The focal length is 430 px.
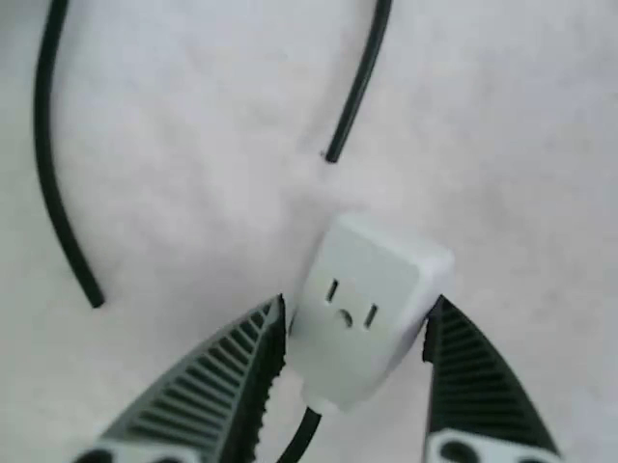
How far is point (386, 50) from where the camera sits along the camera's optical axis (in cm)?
11.3

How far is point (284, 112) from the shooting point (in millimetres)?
119

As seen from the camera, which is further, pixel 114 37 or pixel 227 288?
pixel 227 288

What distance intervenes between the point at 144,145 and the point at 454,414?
104 millimetres

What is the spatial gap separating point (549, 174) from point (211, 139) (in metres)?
0.095

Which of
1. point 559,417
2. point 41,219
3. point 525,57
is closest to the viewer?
point 525,57

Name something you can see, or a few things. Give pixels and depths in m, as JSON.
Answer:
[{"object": "outlet socket", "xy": [372, 290], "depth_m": 0.111}]

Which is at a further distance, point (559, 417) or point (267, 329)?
point (559, 417)

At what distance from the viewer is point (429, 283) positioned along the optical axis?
4.19 inches

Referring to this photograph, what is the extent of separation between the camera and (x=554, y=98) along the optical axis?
0.378 feet

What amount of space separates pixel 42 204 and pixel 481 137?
0.425 ft

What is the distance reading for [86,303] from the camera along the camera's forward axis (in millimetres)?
144

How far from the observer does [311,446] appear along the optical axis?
0.164 meters

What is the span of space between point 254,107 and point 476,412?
91mm

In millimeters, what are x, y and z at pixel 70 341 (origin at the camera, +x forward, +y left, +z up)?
(149, 82, -37)

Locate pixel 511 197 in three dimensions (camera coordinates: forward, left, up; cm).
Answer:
(12.5, -5.7, 1.0)

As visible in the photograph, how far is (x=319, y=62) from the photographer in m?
0.114

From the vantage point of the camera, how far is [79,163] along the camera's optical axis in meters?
0.127
